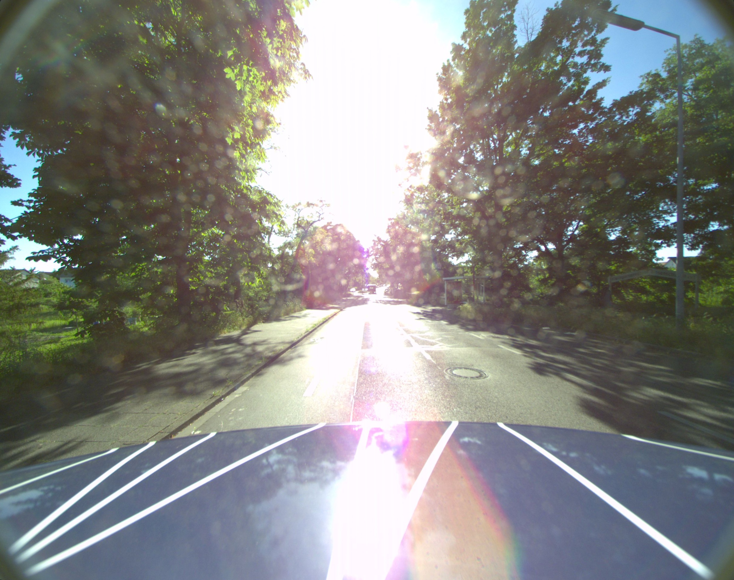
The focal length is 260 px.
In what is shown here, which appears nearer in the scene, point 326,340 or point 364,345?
point 364,345

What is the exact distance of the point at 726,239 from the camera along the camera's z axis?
1071 centimetres

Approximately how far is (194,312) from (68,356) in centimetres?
438

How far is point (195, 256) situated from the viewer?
450 inches

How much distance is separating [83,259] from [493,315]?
48.1ft

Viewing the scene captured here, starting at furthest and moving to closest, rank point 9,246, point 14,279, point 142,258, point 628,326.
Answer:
point 14,279 → point 628,326 → point 142,258 → point 9,246

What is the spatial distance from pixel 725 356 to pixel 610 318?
4.62 m

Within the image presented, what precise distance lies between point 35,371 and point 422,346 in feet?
26.2

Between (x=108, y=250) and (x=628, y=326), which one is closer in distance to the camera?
(x=108, y=250)

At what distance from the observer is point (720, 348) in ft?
16.8

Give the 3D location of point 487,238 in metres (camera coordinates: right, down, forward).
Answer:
(7.71, -3.50, 16.74)

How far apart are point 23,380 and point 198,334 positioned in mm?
3965

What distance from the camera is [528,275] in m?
31.0

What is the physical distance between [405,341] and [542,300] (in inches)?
778

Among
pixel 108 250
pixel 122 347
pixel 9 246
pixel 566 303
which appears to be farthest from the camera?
pixel 566 303

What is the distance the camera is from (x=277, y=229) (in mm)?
9580

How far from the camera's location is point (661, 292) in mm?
17653

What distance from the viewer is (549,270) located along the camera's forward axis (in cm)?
2274

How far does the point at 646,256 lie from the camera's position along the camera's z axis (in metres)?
19.7

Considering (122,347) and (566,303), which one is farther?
(566,303)

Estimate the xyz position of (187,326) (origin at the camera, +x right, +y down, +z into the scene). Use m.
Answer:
(-6.45, 1.21, 9.18)

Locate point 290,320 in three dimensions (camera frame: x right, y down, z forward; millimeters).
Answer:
(-4181, 1476, 13902)

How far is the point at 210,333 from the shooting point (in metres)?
8.42
